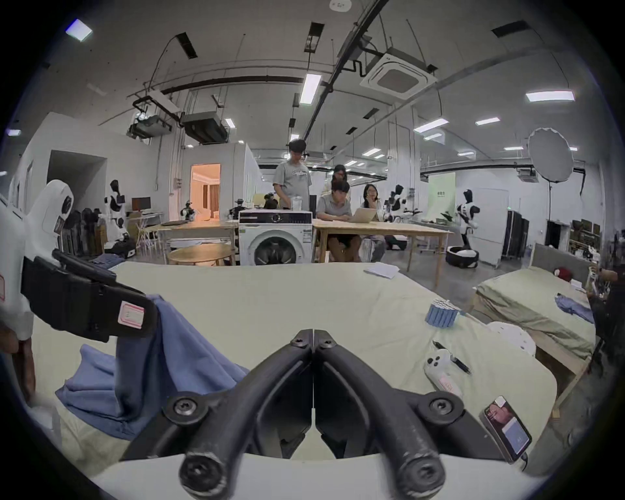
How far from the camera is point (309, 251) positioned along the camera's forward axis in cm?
152.5

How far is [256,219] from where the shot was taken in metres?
1.366

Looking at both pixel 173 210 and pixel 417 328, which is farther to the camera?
pixel 173 210

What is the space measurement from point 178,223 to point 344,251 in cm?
190.3

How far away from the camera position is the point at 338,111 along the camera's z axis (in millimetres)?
6362

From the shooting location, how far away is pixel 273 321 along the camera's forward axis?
49.2 centimetres

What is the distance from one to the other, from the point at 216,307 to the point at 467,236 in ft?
13.753

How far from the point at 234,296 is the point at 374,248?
219.9 centimetres

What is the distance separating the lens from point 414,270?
2.814 metres

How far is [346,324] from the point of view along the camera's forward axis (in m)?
0.492

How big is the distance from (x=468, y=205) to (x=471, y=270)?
4.171ft

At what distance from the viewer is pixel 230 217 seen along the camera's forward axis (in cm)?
268.2

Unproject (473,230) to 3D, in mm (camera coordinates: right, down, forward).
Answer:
(3261, -390, 2821)

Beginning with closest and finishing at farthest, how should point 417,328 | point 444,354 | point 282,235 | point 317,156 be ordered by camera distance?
point 444,354 < point 417,328 < point 282,235 < point 317,156

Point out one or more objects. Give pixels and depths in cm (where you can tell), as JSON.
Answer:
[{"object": "phone", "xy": [508, 430]}, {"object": "white controller", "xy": [440, 368], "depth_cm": 26.5}]

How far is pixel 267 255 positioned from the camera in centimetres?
149.4

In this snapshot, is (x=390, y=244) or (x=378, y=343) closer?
(x=378, y=343)

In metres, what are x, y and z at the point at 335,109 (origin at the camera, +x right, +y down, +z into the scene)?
(0.976, -5.883, 6.291)
